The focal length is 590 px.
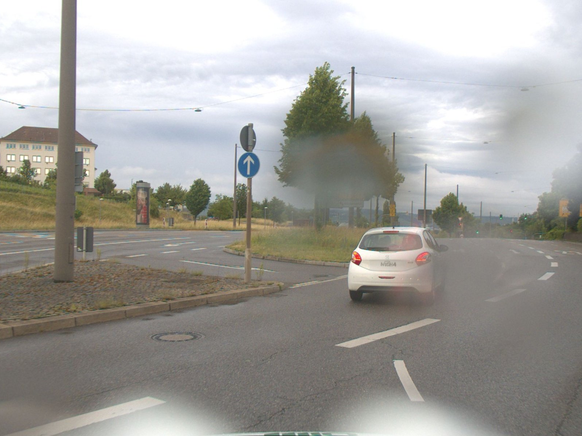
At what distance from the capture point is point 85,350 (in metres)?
7.04

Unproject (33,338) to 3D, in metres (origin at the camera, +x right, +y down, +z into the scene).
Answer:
(-3.47, 1.55, 7.86)

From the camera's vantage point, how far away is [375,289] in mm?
10917

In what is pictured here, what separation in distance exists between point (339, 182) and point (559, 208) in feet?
158

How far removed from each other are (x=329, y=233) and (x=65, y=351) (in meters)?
28.1

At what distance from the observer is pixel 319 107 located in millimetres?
34905

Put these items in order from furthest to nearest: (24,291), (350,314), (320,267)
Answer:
(320,267), (24,291), (350,314)

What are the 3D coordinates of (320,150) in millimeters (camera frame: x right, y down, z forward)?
(1711, -3704, 34021)

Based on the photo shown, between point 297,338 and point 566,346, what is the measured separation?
3467 millimetres

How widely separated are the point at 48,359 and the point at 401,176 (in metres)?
55.6

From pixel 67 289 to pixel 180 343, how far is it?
15.2 feet

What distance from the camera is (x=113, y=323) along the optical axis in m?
9.16

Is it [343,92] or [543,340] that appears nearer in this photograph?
[543,340]

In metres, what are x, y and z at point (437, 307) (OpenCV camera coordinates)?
(2.77, 1.61, 11.15)

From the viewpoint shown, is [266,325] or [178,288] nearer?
[266,325]

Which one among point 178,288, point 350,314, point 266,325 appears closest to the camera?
point 266,325

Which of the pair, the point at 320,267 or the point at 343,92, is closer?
the point at 320,267

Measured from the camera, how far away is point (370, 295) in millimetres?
11439

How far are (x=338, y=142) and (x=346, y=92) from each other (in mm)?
3511

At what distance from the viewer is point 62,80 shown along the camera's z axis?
12461mm

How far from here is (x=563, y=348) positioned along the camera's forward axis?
7.52m

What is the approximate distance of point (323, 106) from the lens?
35.1 m

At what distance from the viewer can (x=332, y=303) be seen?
1138cm
